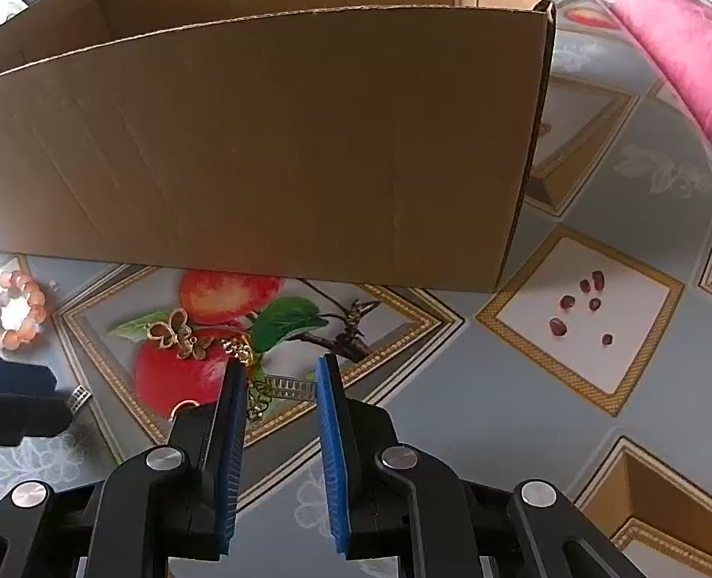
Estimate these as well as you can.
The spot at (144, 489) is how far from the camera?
Approximately 67 millimeters.
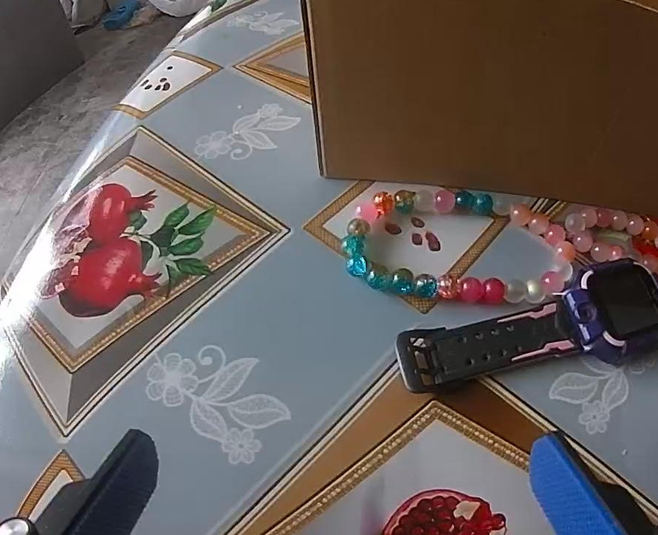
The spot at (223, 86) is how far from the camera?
Approximately 275 millimeters.
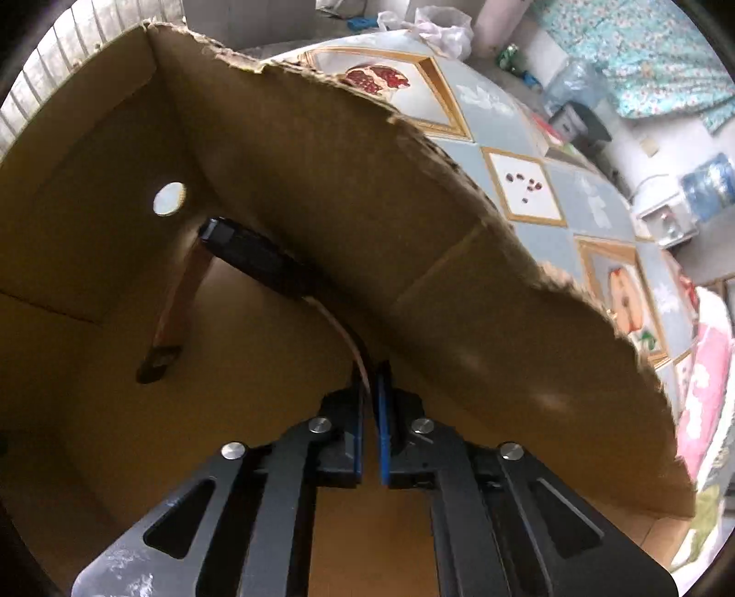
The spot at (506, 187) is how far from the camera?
Approximately 166 millimeters.
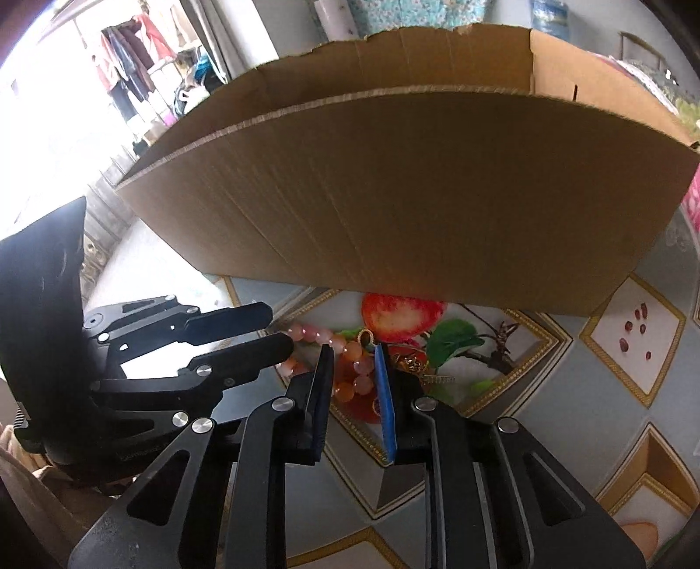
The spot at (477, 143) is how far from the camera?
Approximately 54 millimeters.
